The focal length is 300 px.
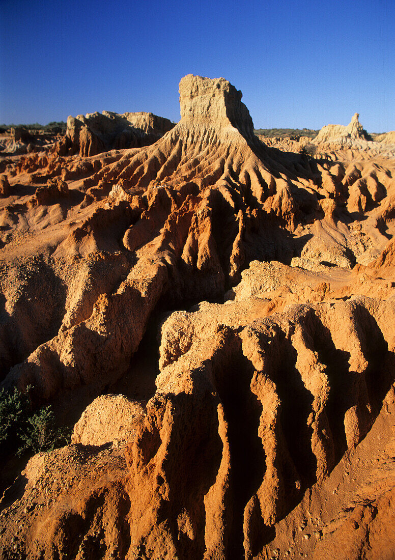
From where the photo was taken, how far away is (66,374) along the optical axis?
1023 cm

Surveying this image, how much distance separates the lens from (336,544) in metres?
5.23

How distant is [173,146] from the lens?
90.2ft

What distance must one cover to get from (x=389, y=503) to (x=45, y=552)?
19.0ft

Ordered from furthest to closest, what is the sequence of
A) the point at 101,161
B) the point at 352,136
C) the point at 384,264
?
the point at 352,136, the point at 101,161, the point at 384,264

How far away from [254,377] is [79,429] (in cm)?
492

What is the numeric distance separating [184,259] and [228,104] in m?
19.0

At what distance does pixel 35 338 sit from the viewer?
39.2 feet

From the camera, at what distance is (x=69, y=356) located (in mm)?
10125

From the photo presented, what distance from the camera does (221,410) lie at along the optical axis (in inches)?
236

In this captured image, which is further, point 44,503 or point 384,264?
point 384,264

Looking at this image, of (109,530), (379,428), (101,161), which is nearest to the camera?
(109,530)

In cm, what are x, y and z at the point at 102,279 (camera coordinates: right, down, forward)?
(-417, -1, 1330)

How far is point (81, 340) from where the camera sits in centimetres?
1045

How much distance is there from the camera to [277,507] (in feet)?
18.9

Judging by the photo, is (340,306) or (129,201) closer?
(340,306)

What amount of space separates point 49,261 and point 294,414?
11862 millimetres

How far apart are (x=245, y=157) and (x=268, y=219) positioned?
26.1 ft

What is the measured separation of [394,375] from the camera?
25.4ft

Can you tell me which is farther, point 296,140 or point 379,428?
point 296,140

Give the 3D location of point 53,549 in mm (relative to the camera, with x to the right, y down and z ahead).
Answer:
(-2291, 4295, 4848)

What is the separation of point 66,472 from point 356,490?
5.65m

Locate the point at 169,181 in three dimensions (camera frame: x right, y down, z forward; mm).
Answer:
(-2121, -7396, 22844)
